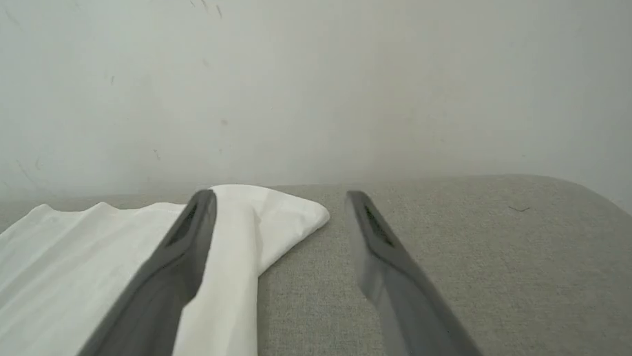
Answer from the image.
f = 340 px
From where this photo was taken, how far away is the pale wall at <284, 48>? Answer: About 43.1 centimetres from the camera.
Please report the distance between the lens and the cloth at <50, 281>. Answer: 26.9 centimetres from the camera.
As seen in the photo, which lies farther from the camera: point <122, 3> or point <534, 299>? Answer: Point <122, 3>.
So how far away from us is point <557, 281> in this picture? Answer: Somewhere near 26.5 centimetres.
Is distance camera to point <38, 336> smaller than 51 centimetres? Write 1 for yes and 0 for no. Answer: 1
